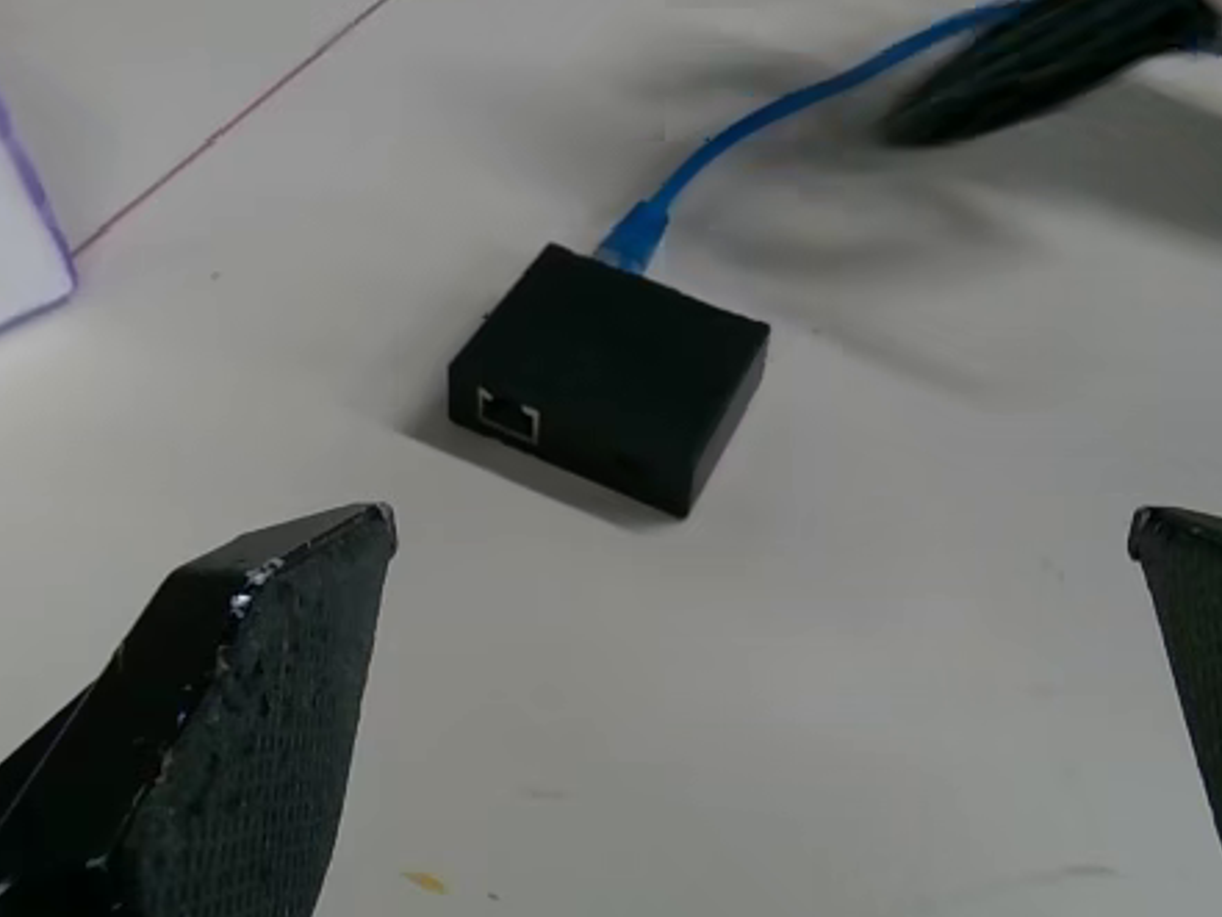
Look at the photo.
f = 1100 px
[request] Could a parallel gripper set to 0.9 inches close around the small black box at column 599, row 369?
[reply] No
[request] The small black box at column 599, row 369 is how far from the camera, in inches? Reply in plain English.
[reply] The small black box at column 599, row 369 is at a depth of 8.5 inches.
